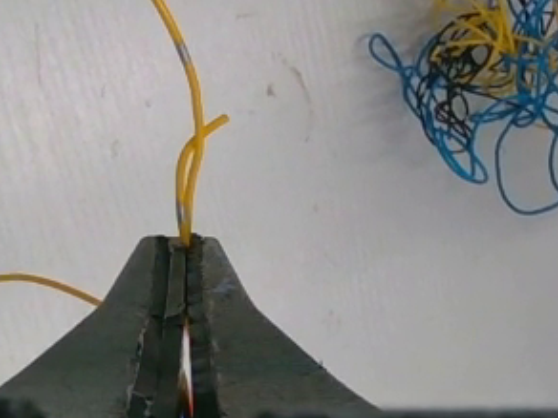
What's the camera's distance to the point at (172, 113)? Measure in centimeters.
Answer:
Approx. 35.5 cm
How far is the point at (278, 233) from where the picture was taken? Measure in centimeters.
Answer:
Approx. 38.9 cm
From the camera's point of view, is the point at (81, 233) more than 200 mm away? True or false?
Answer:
True
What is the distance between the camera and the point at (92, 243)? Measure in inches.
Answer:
Approx. 13.6 in
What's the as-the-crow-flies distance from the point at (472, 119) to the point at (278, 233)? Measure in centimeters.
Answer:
Approx. 11.5 cm
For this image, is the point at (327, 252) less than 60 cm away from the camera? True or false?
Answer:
True
